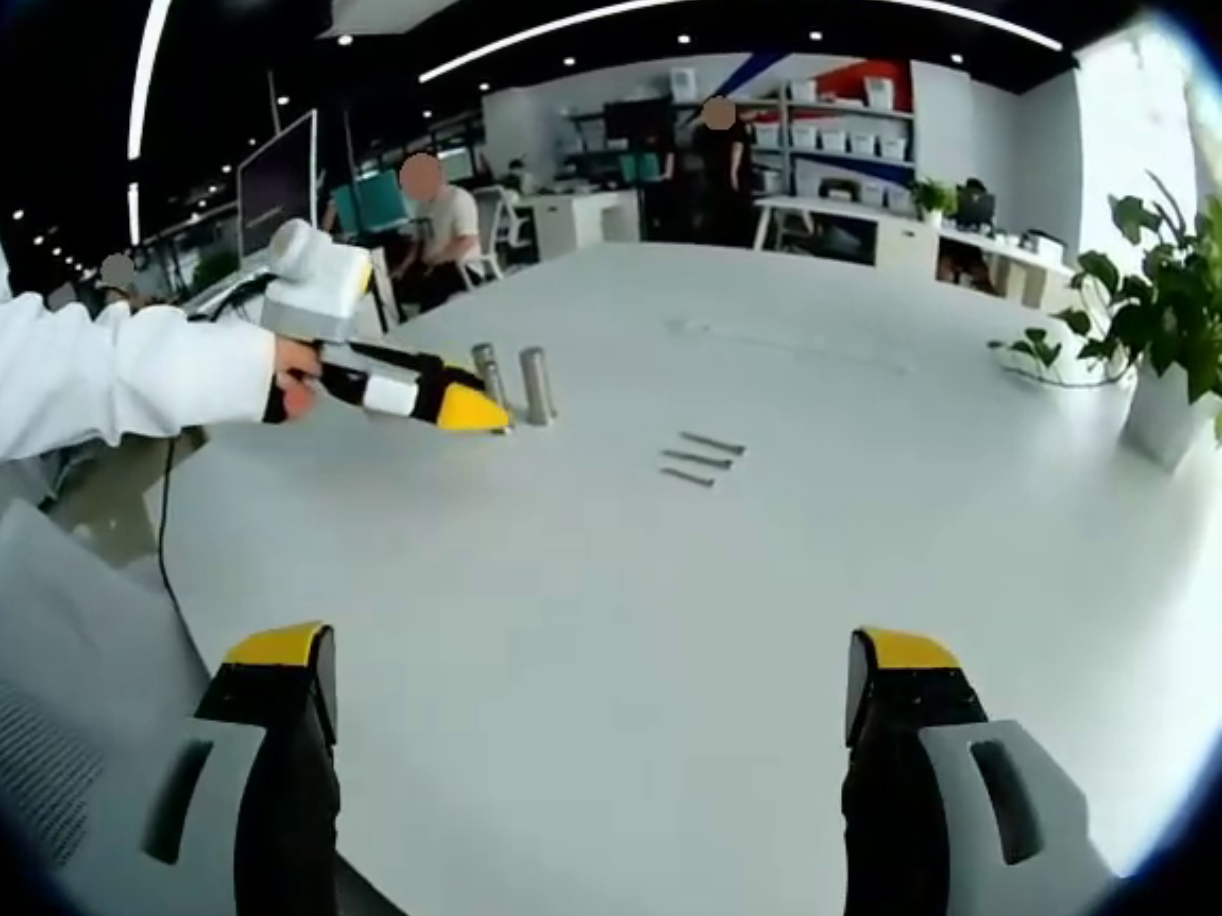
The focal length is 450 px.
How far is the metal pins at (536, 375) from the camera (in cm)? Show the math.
Physical size ≈ 6.9 cm
Endpoints: (533, 346), (542, 427)
Apparent size = √((542 - 533)² + (427 - 346)²) = 81 px
Depth = focal length × physical size / apparent size = 450 × 6.9 / 81 = 38.3 cm
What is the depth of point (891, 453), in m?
0.290
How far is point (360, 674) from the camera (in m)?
0.197
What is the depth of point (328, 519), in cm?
30.9
